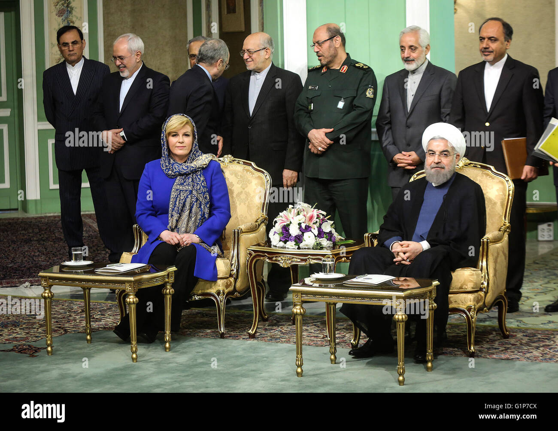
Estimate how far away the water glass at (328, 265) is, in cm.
780.9
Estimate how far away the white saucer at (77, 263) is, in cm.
873.4
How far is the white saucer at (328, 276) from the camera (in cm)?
766.4
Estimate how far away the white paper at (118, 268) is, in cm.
845.3
